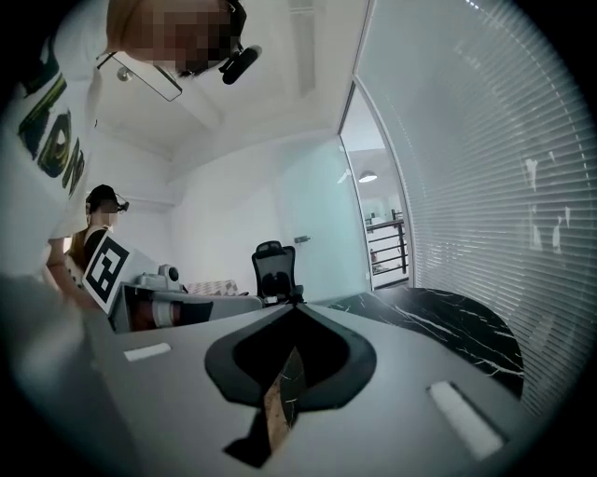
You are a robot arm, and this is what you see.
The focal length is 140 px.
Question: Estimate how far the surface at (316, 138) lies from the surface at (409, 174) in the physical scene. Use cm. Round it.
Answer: 154 centimeters

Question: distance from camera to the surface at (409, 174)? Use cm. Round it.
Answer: 70 centimeters

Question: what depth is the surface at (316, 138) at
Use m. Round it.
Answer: 1.77 meters

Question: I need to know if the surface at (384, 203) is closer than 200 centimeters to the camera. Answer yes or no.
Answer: No

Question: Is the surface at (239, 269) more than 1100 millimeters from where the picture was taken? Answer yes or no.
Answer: Yes

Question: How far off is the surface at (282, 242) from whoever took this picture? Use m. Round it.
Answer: 1.83 meters

